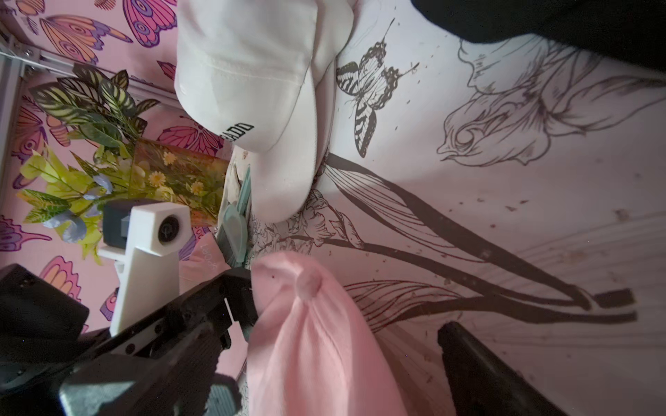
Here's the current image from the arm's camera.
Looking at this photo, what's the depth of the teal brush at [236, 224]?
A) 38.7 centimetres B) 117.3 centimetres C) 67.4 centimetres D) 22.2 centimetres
A) 38.7 centimetres
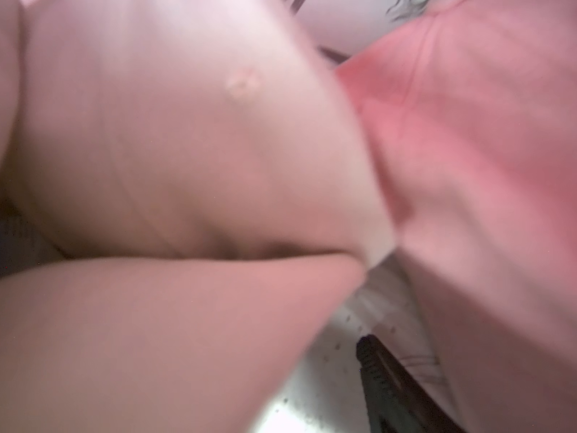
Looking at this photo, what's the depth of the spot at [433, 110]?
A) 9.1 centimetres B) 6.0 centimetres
A) 9.1 centimetres
